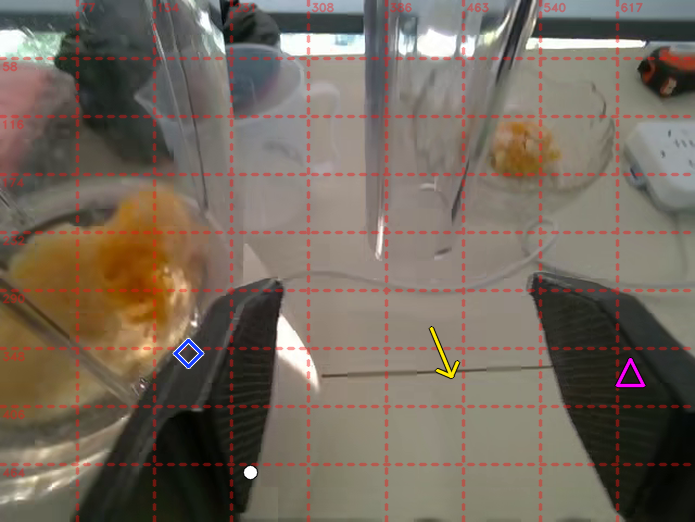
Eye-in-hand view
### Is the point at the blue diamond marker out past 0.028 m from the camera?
yes

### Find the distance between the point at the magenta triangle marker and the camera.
around 0.07 m

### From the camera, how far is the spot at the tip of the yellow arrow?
around 0.27 m

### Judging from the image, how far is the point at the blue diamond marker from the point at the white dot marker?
around 0.02 m

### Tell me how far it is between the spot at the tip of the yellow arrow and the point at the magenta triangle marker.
around 0.21 m

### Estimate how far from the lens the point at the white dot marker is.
around 0.07 m

